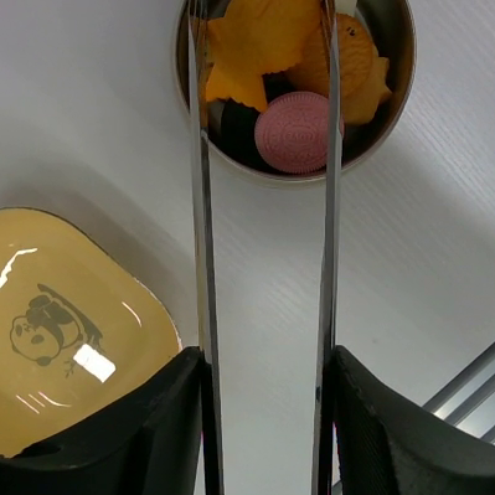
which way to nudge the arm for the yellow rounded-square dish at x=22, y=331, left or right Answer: left
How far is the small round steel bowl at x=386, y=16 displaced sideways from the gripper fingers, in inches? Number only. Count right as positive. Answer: 2
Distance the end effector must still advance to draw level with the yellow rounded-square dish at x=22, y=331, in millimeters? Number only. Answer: 92
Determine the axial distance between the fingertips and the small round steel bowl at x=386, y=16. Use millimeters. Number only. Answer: 166
